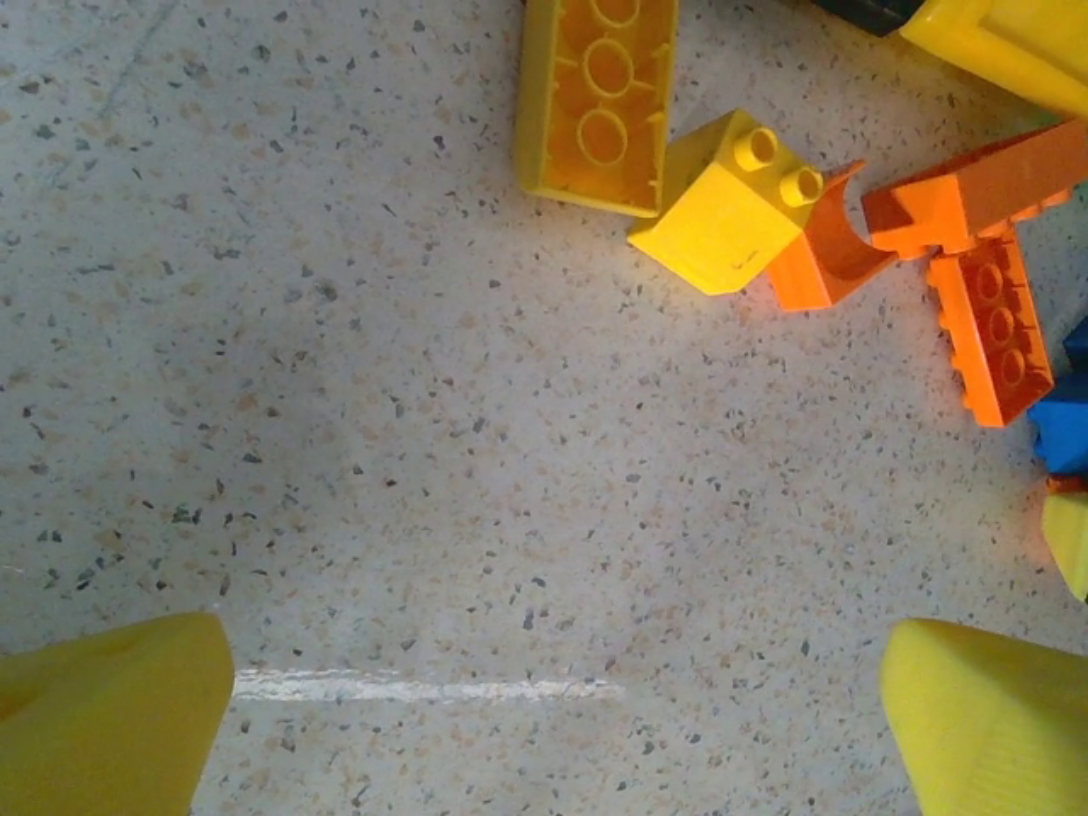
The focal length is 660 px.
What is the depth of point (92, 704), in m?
0.07
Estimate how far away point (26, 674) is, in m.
0.07
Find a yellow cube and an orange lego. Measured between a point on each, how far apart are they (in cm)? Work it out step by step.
Yellow cube: pixel (742, 196), depth ≈ 16.0 cm
Orange lego: pixel (988, 310), depth ≈ 22.3 cm
Gap in the image plane ≈ 10.5 cm
Depth gap = 22.3 − 16.0 = 6.3 cm
Distance = √(gap in the image plane² + depth gap²) = √(10.5² + 6.3²) = 12.2 cm
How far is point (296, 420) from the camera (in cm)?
14.8
